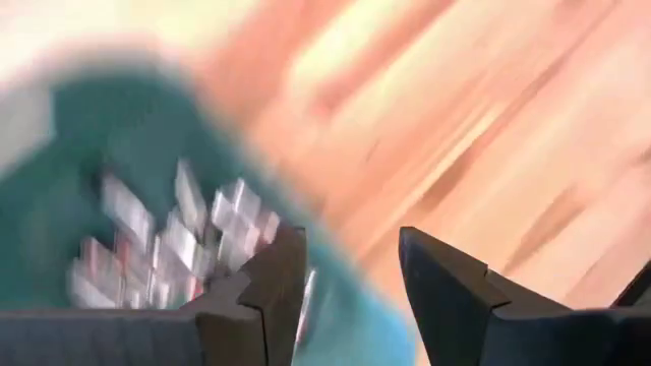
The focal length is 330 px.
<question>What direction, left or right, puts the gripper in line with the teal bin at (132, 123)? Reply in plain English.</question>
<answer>With the gripper as reference, the teal bin at (132, 123) sits to the left.</answer>
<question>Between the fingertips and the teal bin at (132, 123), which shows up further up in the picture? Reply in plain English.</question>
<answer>In the picture, the teal bin at (132, 123) appears further up.</answer>
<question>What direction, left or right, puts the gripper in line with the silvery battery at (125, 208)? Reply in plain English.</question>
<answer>With the gripper as reference, the silvery battery at (125, 208) sits to the left.</answer>
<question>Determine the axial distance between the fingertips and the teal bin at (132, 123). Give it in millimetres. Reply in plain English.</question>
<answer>Along where the gripper points, the separation between its tips and the teal bin at (132, 123) is 91 millimetres.</answer>
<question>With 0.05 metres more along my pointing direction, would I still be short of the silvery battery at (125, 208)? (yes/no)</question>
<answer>Yes.</answer>
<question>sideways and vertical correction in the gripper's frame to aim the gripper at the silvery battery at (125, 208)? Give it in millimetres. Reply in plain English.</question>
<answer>The sideways and vertical offset from the gripper's axis to the silvery battery at (125, 208) is 128 millimetres left and 23 millimetres down.</answer>
